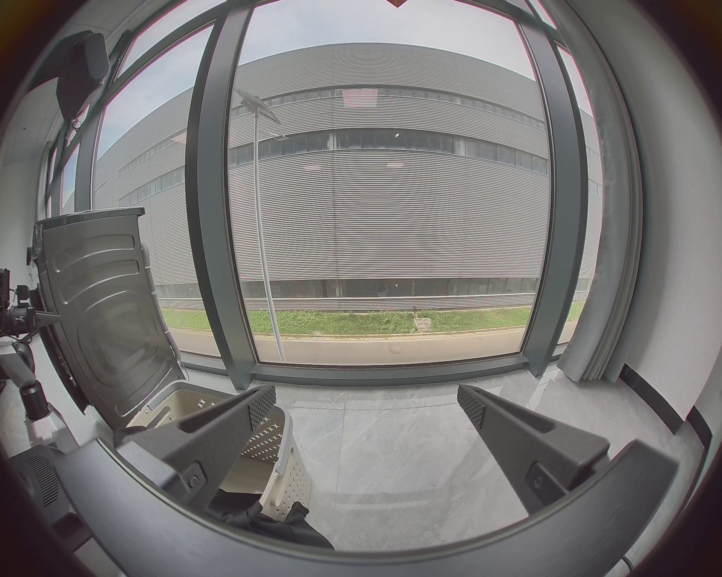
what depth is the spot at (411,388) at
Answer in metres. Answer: 0.798 m
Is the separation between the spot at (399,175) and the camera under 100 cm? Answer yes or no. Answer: yes
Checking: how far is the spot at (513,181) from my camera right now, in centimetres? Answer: 61.2 cm
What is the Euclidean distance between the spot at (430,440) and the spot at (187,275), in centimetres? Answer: 123.4 cm
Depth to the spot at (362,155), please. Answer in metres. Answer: 0.601 m
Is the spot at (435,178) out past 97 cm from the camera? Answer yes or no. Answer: no
